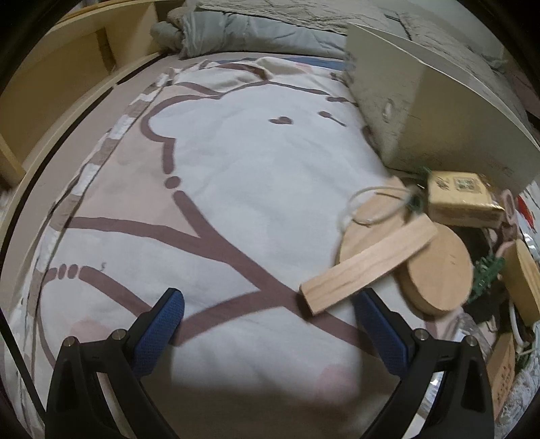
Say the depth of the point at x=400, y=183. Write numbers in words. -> Fourteen centimetres.
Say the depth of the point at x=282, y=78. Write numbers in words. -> Twenty-seven centimetres.
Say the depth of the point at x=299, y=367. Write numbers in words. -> Nine centimetres.
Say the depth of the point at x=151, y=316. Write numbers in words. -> Eight centimetres.
